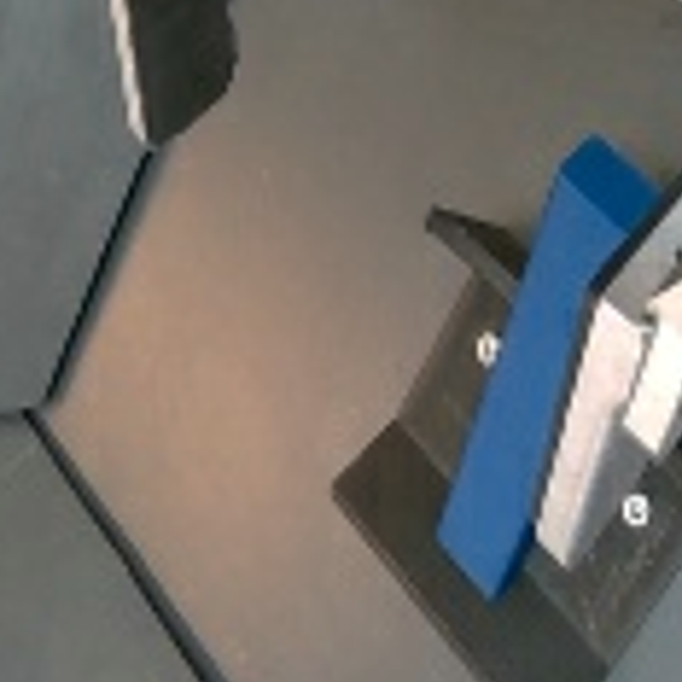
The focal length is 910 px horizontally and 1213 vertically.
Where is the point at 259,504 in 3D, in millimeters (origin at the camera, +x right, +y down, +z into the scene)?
(-40, 61, 446)

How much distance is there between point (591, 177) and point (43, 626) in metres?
0.335

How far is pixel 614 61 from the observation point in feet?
1.199

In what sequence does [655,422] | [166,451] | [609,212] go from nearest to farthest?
[655,422] < [609,212] < [166,451]

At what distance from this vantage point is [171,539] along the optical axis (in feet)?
1.551

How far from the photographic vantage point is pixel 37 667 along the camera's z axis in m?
0.453

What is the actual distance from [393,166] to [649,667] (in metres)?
0.192

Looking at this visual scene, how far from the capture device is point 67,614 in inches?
18.37

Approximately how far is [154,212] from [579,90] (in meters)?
0.219

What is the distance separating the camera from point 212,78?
0.554 feet

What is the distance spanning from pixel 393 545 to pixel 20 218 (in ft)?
0.785

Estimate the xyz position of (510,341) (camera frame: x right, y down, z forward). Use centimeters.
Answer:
(5.6, 0.0, 30.3)

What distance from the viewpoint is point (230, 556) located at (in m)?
0.455

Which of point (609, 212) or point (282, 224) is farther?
point (282, 224)

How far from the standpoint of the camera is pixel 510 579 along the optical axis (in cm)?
36.4

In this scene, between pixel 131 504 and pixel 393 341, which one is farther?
pixel 131 504

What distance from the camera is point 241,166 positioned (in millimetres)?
449

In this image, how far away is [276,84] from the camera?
44.0 centimetres

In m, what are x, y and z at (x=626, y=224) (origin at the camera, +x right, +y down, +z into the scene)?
(0.079, -0.024, 0.255)

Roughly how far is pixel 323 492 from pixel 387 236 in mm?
95

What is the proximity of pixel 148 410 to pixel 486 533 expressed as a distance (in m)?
0.207

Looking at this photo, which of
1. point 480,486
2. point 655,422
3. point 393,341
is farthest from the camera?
point 393,341

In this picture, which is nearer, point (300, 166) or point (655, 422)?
point (655, 422)
